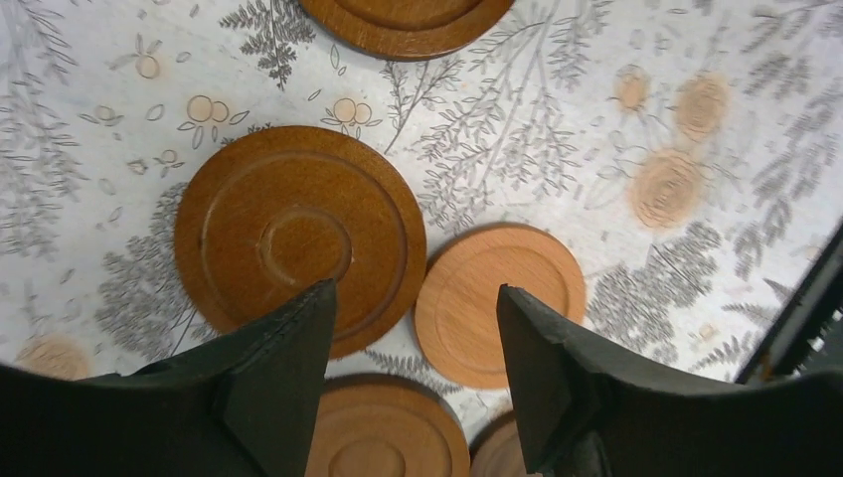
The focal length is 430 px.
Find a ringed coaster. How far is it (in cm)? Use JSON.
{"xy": [299, 214], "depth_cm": 18.9}
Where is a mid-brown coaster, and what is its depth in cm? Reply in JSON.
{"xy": [399, 29], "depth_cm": 17.1}
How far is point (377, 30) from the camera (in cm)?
16.9
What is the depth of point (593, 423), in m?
0.07
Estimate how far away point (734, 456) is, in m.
0.04
